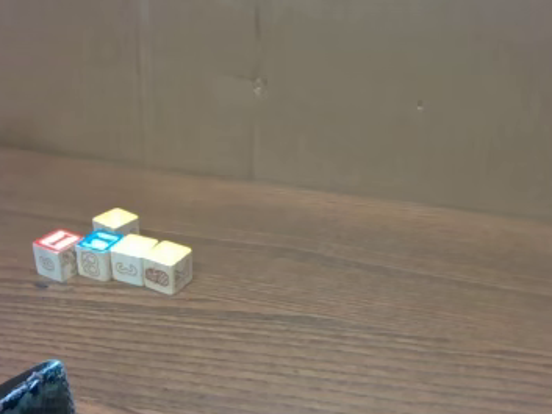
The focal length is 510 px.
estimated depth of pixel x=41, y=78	67 cm
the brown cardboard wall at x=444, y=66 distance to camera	54 cm
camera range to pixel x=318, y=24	56 cm
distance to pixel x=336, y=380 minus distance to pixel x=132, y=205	-23 cm
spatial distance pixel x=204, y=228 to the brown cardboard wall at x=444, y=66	31 cm
